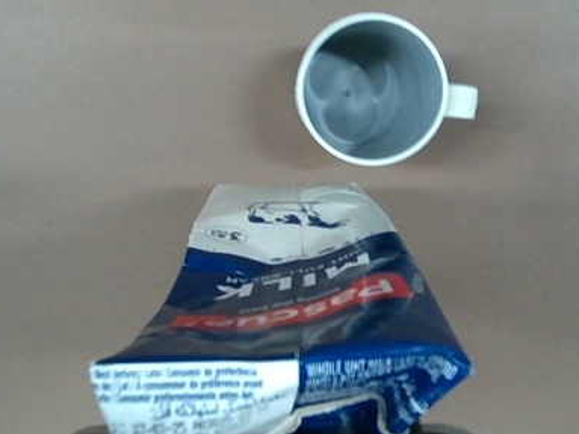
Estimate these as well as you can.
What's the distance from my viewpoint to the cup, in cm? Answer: 40.5 centimetres.
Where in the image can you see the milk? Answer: <291, 328>
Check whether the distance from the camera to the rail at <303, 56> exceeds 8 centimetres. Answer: Can't see any rail.
